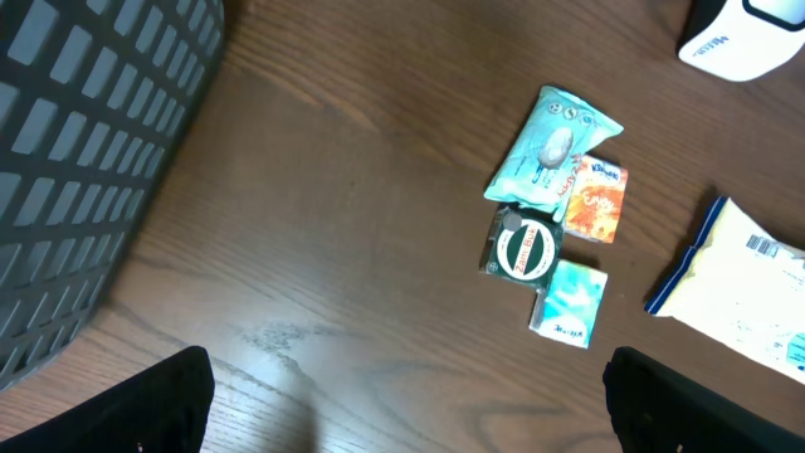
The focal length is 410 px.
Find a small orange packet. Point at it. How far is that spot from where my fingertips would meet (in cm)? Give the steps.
Where the fingertips would meet: at (401, 371), depth ≈ 9.5 cm
Small orange packet: at (599, 188), depth ≈ 38.0 cm
Ahead = object depth - fingertip depth = 38.0 - 9.5 = 28.5 cm
Right of the fingertips ≈ 18.2 cm
Down from the fingertips ≈ -7.0 cm
Distance = √(ahead² + right² + down²) = √(28.5² + 18.2² + (-7.0)²) = 34.5 cm
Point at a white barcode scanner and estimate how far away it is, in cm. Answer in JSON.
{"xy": [745, 33], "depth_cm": 37.6}
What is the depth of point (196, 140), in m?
0.367
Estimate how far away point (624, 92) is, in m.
0.420
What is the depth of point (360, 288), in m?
0.385
